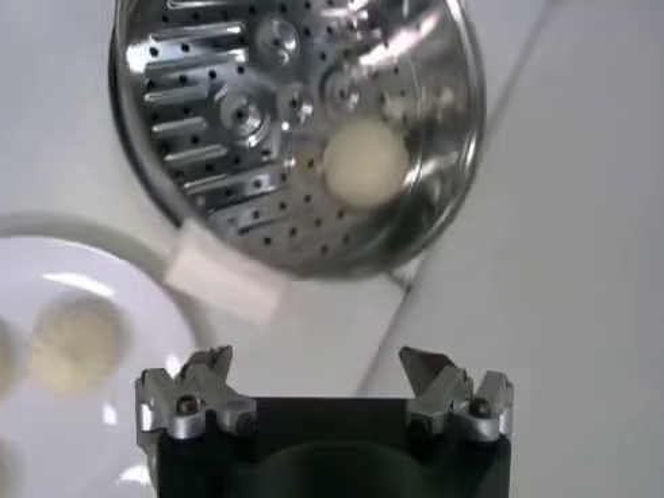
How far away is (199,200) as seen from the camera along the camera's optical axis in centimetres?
33.4

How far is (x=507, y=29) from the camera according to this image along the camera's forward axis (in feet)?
2.41

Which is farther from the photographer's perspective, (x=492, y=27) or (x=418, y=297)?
(x=492, y=27)

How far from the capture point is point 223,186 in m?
0.34

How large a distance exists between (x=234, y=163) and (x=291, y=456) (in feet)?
0.86

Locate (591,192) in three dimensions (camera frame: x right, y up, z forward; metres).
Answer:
(0.428, 0.093, 0.777)

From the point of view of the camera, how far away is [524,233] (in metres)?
0.71

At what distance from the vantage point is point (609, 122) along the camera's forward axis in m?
0.79

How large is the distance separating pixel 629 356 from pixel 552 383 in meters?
0.21

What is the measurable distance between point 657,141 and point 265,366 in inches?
32.89

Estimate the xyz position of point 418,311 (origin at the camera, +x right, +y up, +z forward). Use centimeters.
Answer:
(11.5, -8.5, 61.3)

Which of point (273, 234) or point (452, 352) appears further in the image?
point (452, 352)

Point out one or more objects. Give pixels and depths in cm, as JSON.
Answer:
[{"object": "steamer", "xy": [265, 149], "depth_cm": 36.4}, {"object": "bun", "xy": [365, 163], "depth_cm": 39.3}]

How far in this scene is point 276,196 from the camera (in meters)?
0.37

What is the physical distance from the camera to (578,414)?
0.76 meters

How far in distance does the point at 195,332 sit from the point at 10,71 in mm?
307

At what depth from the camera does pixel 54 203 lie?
40.8 centimetres

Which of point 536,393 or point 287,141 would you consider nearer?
point 287,141
